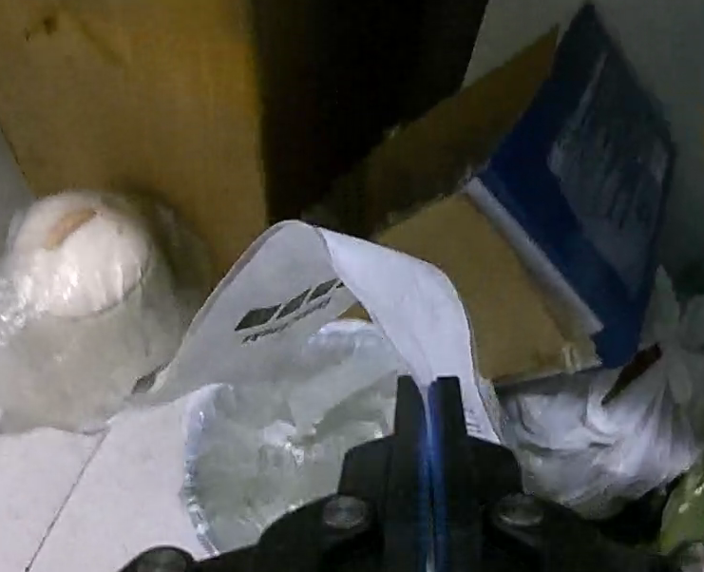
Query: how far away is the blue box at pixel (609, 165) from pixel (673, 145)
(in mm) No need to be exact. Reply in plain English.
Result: It comes to 171 mm.
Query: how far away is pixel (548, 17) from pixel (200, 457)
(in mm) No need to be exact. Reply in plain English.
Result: It comes to 478 mm.
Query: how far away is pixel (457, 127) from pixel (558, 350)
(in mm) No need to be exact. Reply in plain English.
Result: It comes to 321 mm.
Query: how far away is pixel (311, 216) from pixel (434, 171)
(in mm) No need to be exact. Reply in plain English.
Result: It comes to 150 mm.
